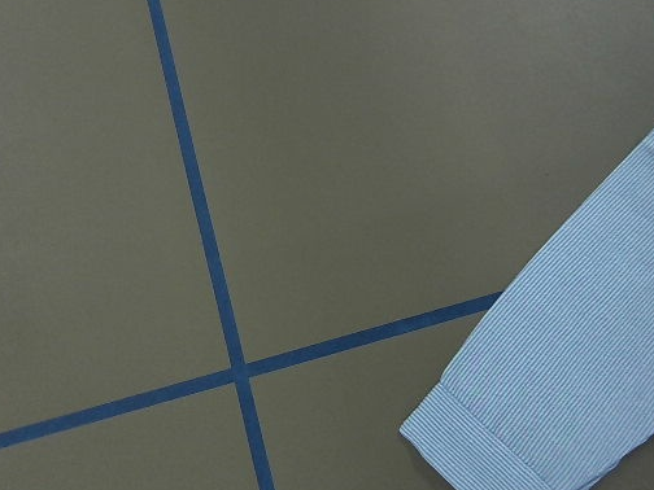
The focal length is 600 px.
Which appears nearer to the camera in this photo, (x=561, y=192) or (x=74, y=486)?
(x=74, y=486)

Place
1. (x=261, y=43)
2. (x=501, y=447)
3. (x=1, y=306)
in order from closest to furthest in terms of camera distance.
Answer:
(x=501, y=447)
(x=1, y=306)
(x=261, y=43)

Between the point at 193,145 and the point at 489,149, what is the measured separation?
0.744 ft

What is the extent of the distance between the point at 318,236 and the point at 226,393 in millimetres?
129

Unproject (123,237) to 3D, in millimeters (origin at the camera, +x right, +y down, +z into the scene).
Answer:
(-150, -5, 450)

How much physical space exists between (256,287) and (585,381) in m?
0.24

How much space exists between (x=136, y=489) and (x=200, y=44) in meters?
0.33

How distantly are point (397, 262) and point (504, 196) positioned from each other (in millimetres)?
95

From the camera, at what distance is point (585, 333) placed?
0.42 metres

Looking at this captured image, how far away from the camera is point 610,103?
1.523 feet

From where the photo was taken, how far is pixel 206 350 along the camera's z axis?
0.43 m

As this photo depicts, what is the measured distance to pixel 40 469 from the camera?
0.42 metres

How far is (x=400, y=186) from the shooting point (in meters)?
0.45

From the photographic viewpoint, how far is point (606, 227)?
1.442 feet

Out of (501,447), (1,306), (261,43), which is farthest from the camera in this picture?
(261,43)

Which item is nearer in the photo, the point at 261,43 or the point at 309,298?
the point at 309,298

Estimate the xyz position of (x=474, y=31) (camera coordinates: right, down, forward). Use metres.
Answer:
(0.119, -0.172, 0.480)

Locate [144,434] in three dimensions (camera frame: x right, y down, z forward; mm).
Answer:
(-125, 130, 420)

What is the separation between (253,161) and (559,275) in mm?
242

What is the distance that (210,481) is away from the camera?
0.41m

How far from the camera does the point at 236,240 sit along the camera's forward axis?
0.45 meters

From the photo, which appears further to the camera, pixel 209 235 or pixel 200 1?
pixel 200 1

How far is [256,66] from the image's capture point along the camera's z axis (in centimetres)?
47.8
